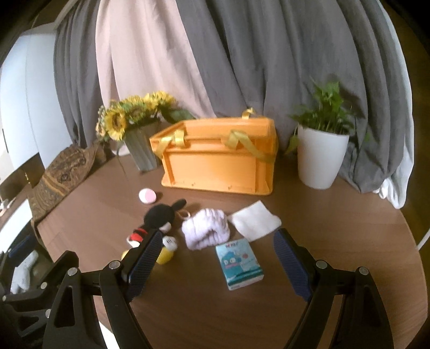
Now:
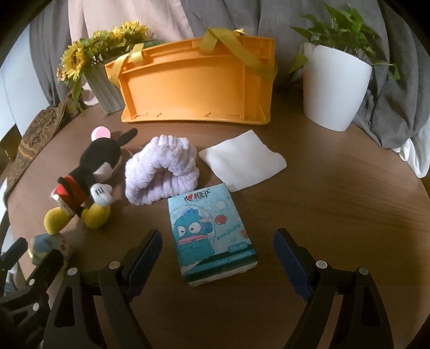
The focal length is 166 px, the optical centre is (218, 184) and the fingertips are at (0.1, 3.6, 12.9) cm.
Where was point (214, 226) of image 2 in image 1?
[242, 259]
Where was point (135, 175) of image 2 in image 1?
[195, 233]
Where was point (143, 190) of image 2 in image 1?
[198, 242]
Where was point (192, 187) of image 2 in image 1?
[227, 239]
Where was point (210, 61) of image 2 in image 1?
[233, 152]
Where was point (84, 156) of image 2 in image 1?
[149, 216]
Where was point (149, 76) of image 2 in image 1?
[187, 156]
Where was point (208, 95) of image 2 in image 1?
[230, 175]
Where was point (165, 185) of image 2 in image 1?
[210, 238]
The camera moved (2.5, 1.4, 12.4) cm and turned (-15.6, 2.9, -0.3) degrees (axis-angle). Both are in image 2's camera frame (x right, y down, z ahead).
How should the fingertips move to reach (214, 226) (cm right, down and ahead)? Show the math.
In image 1: (242, 259)
Lens distortion: too large to triangulate
Depth by eye ≈ 11.0 cm
Right of the camera = (x − centre x) × depth ÷ focal length = (214 − 218) × 11.0 ÷ 166 = -0.3 cm
Down from the camera = (y − centre y) × depth ÷ focal length = (226 − 184) × 11.0 ÷ 166 = 2.8 cm
From the fingertips = (right, down, depth) − fingertips = (-0.3, 2.8, 11.0) − (0.1, 3.6, 12.9) = (-0.4, -0.8, -1.9) cm
Would closing now pinch that exact spot? maybe
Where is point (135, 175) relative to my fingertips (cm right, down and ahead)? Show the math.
In image 1: (195, 233)
Lens distortion: too large to triangulate
Depth by eye ≈ 13.5 cm
Right of the camera ≈ -7.3 cm
Down from the camera ≈ -0.8 cm
From the fingertips = (right, down, depth) − fingertips = (-7.3, -0.8, 13.5) − (0.1, 3.6, 12.9) = (-7.4, -4.4, 0.6) cm
Would closing now pinch that exact spot? no
